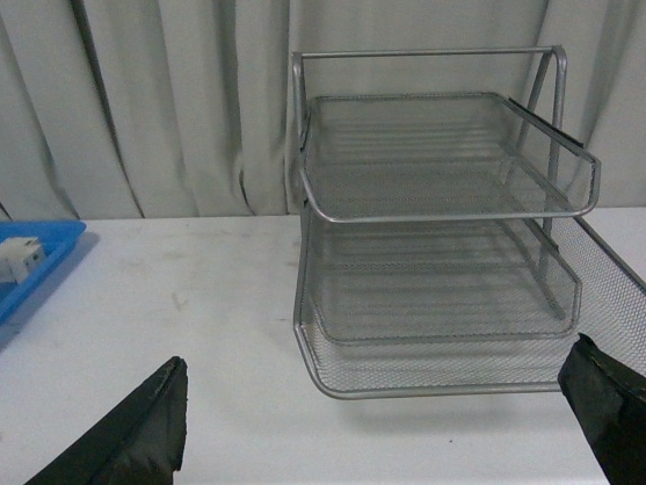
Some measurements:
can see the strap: 0
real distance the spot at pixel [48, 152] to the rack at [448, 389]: 659 millimetres
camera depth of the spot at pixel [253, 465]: 367 millimetres
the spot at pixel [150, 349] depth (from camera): 490 millimetres
